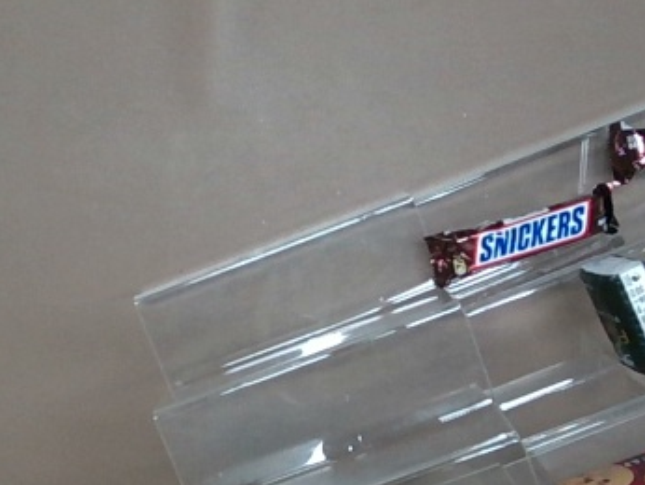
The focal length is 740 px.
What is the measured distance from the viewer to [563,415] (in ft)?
1.89

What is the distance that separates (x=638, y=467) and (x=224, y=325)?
0.31 metres

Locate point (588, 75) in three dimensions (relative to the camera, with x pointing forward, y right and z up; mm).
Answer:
(580, 203, 126)

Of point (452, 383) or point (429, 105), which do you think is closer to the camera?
point (452, 383)

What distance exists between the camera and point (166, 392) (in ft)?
1.92

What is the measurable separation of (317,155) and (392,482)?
0.833 ft

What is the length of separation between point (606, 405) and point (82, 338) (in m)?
0.42

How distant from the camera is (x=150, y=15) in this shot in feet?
1.91

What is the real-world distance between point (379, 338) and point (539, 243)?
0.14m

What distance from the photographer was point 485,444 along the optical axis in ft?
1.53

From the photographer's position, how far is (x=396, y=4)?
579mm

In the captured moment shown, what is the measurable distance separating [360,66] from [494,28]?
0.345ft

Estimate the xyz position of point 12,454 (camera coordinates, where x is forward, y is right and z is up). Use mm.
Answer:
(589, -252, -172)

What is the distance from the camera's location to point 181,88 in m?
0.58

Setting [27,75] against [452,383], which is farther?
[27,75]

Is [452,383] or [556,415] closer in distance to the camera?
[452,383]

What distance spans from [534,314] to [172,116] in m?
0.32

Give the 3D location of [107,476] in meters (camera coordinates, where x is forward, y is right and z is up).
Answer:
(0.591, -0.176, -0.192)

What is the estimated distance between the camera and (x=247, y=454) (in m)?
0.57

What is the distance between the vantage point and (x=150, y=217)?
22.95 inches

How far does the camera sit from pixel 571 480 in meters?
0.50
